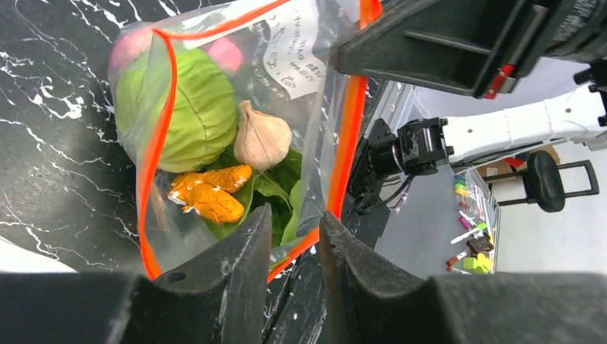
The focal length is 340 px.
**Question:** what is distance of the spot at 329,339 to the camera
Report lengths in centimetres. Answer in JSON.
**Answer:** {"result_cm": 46.6}

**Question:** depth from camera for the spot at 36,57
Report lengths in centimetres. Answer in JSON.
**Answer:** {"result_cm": 31.1}

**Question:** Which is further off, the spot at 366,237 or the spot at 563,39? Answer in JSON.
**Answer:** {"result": "spot at 366,237"}

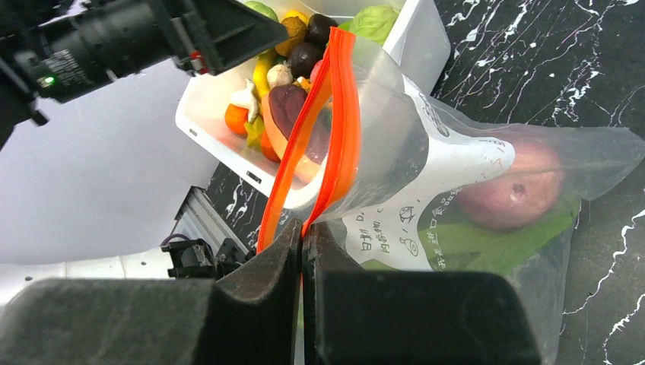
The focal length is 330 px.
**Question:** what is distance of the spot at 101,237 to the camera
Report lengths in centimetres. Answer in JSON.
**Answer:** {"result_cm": 70.6}

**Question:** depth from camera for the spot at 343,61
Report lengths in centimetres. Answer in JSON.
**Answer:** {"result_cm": 14.6}

